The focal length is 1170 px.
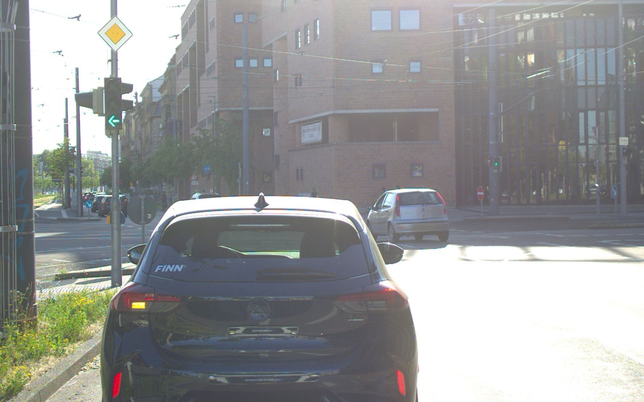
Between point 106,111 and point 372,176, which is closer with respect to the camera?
point 106,111

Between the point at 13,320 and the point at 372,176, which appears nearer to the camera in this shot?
the point at 13,320

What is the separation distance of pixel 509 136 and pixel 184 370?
6186cm

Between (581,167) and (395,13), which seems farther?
(395,13)

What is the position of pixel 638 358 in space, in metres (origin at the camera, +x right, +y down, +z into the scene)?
(2.80, 1.39, 10.34)

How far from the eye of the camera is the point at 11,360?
9.51 metres

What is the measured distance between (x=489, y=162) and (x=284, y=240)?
68891 millimetres

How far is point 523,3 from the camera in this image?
74161 millimetres

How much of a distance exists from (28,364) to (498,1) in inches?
2668

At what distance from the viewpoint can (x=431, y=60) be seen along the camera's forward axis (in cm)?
7446

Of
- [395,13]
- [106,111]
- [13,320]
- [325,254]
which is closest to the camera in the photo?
[325,254]

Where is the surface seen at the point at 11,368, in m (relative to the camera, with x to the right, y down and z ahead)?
(-2.29, 1.23, 8.60)

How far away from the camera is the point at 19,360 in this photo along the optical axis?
31.8 ft

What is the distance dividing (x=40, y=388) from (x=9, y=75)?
3.35 m

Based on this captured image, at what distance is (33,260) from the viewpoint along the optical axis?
10.9 metres

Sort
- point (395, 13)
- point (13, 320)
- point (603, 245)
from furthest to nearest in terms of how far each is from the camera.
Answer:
1. point (395, 13)
2. point (603, 245)
3. point (13, 320)

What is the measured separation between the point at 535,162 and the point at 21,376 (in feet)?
216

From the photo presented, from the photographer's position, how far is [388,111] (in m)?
74.7

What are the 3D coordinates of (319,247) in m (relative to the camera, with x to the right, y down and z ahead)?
(-0.02, 0.24, 6.13)

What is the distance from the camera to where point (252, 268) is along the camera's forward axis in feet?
26.5

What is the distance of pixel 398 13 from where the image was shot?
79.5 metres

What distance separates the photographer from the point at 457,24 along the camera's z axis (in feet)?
244

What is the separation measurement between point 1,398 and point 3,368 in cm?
91
